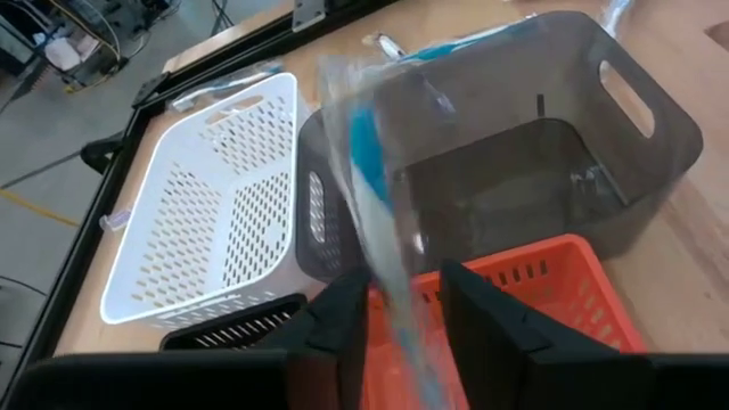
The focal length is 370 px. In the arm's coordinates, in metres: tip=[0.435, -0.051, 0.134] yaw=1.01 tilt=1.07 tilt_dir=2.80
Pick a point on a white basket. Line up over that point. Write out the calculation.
White basket: pixel (206, 261)
Spot straight below the gripper: (474, 379)
Gap right in the image ≈ -0.218 m
Gap up in the image ≈ 0.118 m
Image right, in the arm's axes = (cos(yaw), sin(yaw)) = (cos(1.01), sin(1.01)) = (0.532, 0.847)
Image up, in the arm's axes = (-sin(yaw), cos(yaw)) = (-0.847, 0.532)
Move = gap right × image right + gap up × image up = -0.218 × (0.532, 0.847) + 0.118 × (-0.847, 0.532) = (-0.216, -0.122) m
Goal = tip + move = (0.435, -0.051) + (-0.216, -0.122) = (0.219, -0.173) m
Distance to move = √((-0.216)² + (-0.122)²) = 0.248 m
Lined up before the move (within 0.02 m)? 0.248 ≥ 0.02, so no
